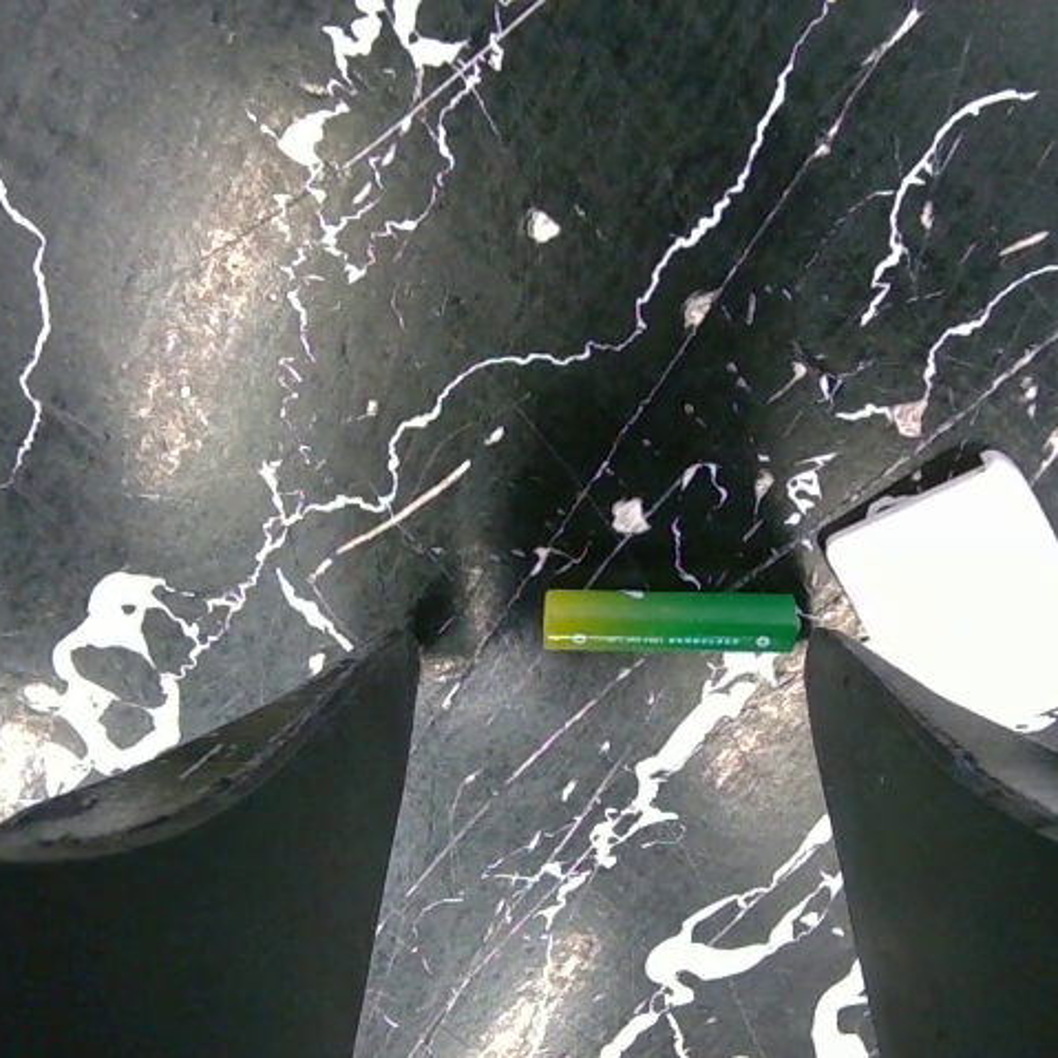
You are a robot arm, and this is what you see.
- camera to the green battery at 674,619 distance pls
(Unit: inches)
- The distance between the lens and the green battery at 674,619 is 5.8 in.
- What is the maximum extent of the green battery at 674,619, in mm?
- The longest side of the green battery at 674,619 is approximately 45 mm.
